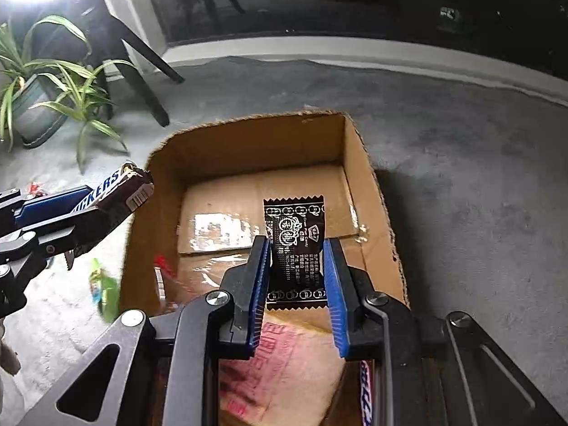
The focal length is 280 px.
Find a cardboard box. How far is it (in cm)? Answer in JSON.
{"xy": [214, 173], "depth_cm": 25.9}
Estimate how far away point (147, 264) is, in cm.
18.1
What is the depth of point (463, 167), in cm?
24.7
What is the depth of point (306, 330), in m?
0.146
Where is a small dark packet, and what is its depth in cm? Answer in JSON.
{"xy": [295, 222], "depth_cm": 12.4}
